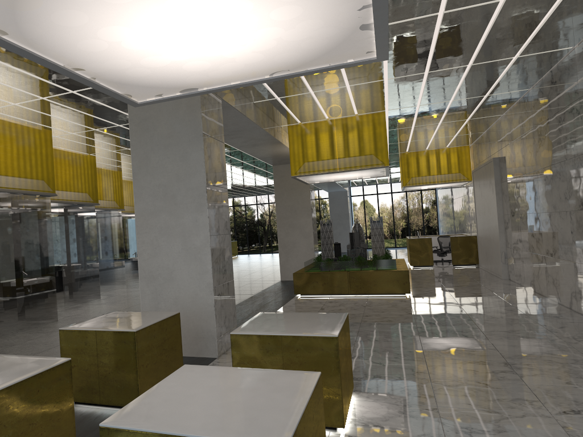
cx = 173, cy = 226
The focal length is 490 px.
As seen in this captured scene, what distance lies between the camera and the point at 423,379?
7.32 m

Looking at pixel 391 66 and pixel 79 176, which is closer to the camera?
pixel 391 66

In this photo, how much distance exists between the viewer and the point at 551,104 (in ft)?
39.7

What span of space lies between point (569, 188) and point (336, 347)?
382 inches

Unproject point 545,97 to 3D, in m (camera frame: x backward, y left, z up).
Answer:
(-12.52, -9.60, 3.32)

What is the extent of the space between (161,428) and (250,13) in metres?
3.19

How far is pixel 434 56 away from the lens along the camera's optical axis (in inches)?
412

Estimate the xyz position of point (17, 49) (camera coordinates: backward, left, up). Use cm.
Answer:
(-426, 136, 155)

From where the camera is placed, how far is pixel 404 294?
15792 mm

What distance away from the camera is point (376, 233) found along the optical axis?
18.1 meters

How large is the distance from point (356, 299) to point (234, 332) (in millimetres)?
10869

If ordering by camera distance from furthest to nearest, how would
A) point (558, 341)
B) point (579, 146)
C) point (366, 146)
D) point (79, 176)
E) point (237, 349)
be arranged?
1. point (79, 176)
2. point (366, 146)
3. point (579, 146)
4. point (558, 341)
5. point (237, 349)

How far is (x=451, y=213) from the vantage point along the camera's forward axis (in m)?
33.0

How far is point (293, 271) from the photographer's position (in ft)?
73.4

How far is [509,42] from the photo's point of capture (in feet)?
32.5

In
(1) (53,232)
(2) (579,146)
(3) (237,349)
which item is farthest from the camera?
(1) (53,232)

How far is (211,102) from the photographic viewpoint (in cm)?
1007

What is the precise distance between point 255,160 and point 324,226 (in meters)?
6.64

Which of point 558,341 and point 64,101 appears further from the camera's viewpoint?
point 64,101

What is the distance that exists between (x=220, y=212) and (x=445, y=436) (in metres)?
5.75

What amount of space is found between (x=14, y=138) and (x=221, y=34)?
34.4 ft

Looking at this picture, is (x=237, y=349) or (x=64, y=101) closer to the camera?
(x=237, y=349)

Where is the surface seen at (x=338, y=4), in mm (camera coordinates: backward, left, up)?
(-3843, -1312, 1750)
